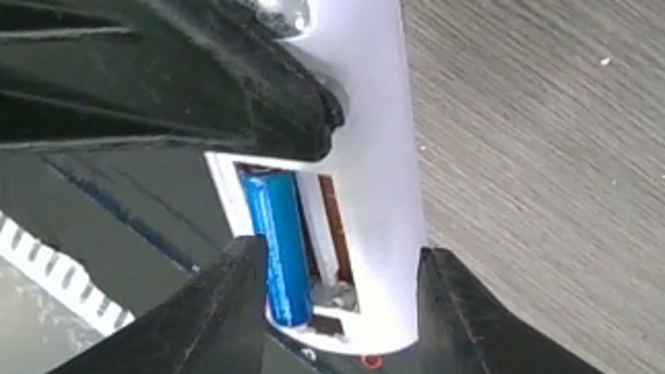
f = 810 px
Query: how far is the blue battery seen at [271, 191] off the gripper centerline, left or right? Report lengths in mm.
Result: 14 left
